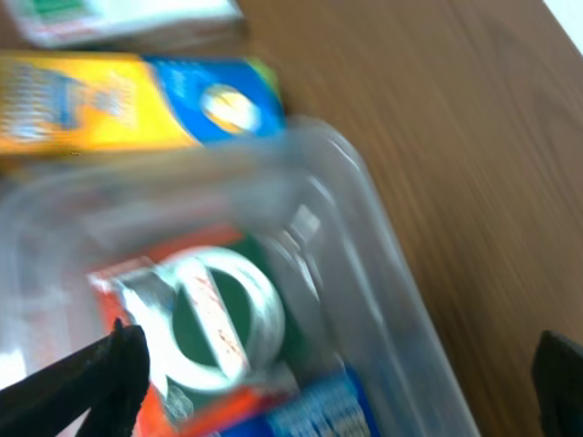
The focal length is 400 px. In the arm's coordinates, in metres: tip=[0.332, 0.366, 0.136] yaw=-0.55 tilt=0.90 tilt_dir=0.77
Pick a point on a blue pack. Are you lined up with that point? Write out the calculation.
Blue pack: at (321, 414)
Going straight down, the gripper lands at: (273, 379)
Error right in the picture ≈ 0.024 m
Error up in the picture ≈ -0.016 m
Picture right, in the arm's axes = (cos(yaw), sin(yaw)) = (cos(-0.55), sin(-0.55)) = (0.853, -0.523)
Picture up, in the arm's axes = (-sin(yaw), cos(yaw)) = (0.523, 0.853)
Move = error right * picture right + error up * picture up = 0.024 * (0.853, -0.523) + (-0.016) * (0.523, 0.853) = (0.012, -0.026) m
Target = tip + move = (0.332, 0.366) + (0.012, -0.026) = (0.344, 0.340) m
Distance to move = sqrt(0.012^2 + (-0.026)^2) = 0.029 m
Lined up (within 0.02 m)? 0.029 >= 0.02, so no
